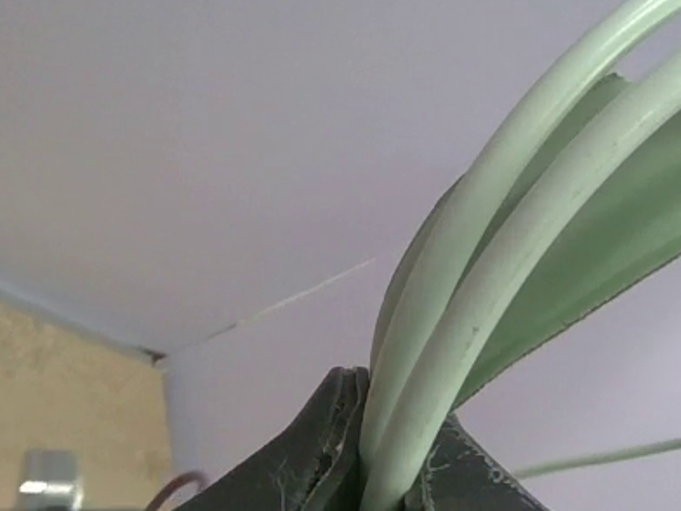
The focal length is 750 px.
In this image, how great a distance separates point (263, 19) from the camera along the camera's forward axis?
0.66 meters

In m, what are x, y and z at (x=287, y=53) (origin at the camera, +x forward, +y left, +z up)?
(0.703, 0.047, 0.188)

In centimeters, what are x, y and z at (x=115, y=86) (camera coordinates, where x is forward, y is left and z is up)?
(69.3, 19.9, 15.1)

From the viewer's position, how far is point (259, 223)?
0.91m

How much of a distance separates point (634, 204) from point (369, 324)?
91.3cm

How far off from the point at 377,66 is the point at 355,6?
8.2 centimetres

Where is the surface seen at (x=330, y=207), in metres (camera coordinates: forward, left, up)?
(0.920, 0.009, 0.058)

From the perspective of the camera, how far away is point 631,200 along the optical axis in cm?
10.0

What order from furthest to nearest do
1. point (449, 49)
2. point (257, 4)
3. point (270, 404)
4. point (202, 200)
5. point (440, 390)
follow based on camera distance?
1. point (270, 404)
2. point (202, 200)
3. point (449, 49)
4. point (257, 4)
5. point (440, 390)

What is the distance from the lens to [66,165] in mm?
761

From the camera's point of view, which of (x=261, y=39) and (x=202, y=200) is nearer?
(x=261, y=39)

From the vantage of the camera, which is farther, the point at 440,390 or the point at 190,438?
the point at 190,438

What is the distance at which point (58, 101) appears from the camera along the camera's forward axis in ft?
2.27

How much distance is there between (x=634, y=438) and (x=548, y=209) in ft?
2.58

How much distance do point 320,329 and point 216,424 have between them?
7.63 inches

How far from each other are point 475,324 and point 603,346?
81.4 centimetres

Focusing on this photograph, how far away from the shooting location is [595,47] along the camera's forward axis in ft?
0.32

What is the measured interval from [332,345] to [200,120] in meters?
0.39

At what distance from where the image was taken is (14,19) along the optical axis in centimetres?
61.6

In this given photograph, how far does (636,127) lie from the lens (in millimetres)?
87

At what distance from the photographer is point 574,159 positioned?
8.8cm

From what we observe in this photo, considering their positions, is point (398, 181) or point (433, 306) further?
point (398, 181)

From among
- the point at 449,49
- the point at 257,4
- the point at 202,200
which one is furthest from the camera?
the point at 202,200
